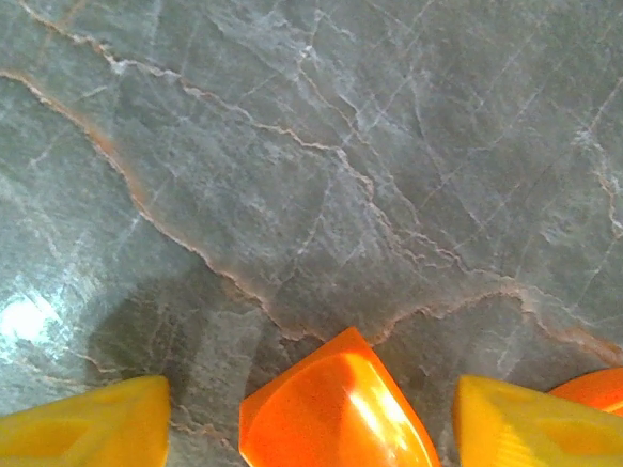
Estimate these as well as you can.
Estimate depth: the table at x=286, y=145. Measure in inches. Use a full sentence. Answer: The depth of the table at x=286, y=145 is 3.6 inches.
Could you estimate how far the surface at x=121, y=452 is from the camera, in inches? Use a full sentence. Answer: Measured from the camera, the surface at x=121, y=452 is 2.8 inches away.
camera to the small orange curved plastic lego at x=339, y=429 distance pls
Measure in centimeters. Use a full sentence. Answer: Measured from the camera, the small orange curved plastic lego at x=339, y=429 is 8.8 centimeters away.
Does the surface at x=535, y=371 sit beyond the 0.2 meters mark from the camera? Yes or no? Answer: no
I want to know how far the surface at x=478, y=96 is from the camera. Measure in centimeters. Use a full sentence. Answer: The estimated depth of the surface at x=478, y=96 from the camera is 9.7 centimeters.
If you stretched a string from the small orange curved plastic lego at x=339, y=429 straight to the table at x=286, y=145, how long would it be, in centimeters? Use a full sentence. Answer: distance from the small orange curved plastic lego at x=339, y=429 to the table at x=286, y=145 is roughly 6.2 centimeters
